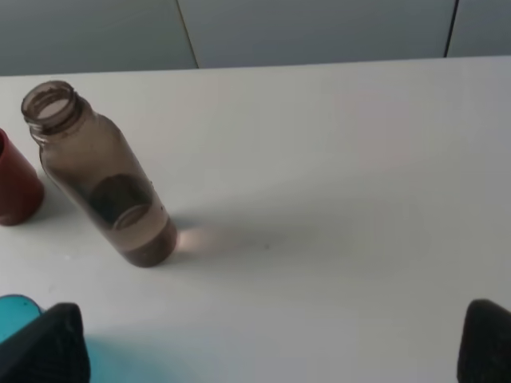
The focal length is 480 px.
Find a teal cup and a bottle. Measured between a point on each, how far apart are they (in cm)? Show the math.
Teal cup: at (18, 309), depth ≈ 41.0 cm
Bottle: at (99, 175), depth ≈ 38.2 cm
Offset in the image plane ≈ 13.4 cm
Depth offset = 41.0 - 38.2 = 2.8 cm
Total distance = sqrt(offset in the image plane^2 + depth offset^2) = sqrt(13.4^2 + 2.8^2) = 13.7 cm
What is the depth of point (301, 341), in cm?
44.2
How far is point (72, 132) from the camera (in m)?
0.35
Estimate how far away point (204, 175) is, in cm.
55.9
